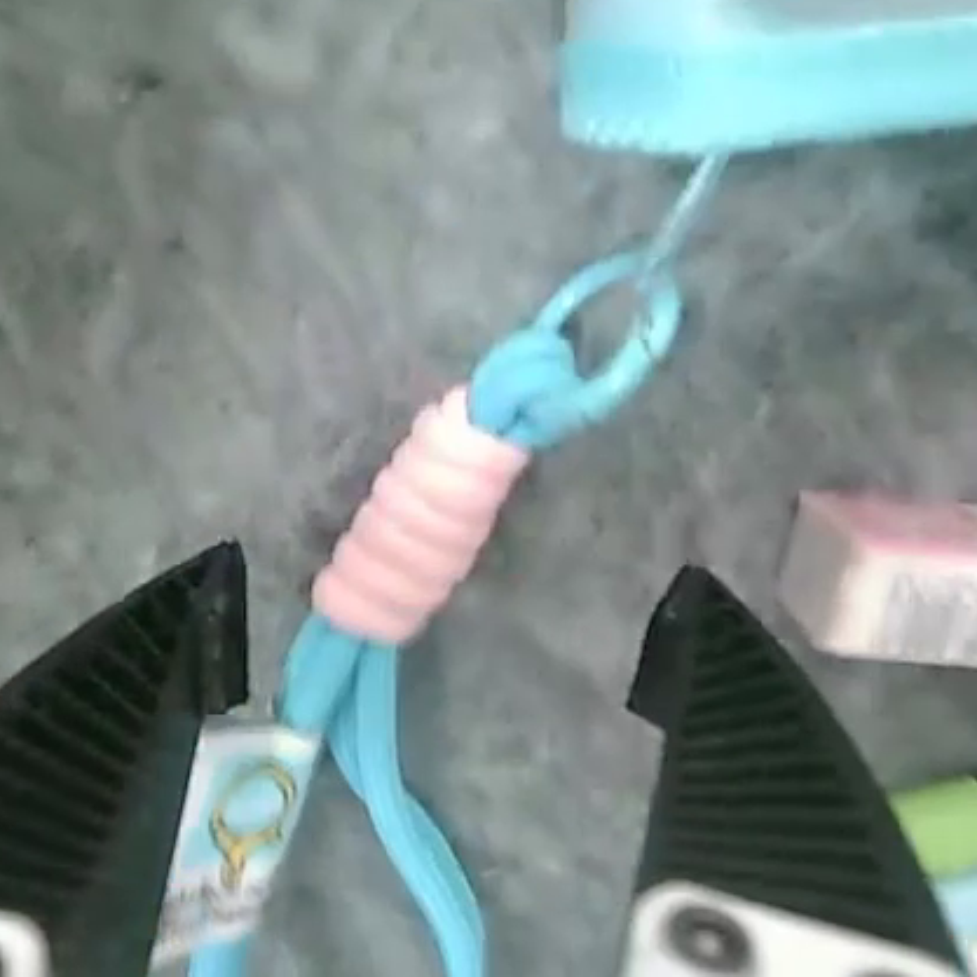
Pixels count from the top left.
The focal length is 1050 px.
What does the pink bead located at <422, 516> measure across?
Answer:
Roughly 1.6 centimetres.
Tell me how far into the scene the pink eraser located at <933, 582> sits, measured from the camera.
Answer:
Maybe 13.3 centimetres.
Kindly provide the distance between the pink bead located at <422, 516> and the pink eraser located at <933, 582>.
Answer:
My estimate is 6.4 centimetres.
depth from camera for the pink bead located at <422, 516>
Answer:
13.6 centimetres, roughly.
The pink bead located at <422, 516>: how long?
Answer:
around 3.2 centimetres
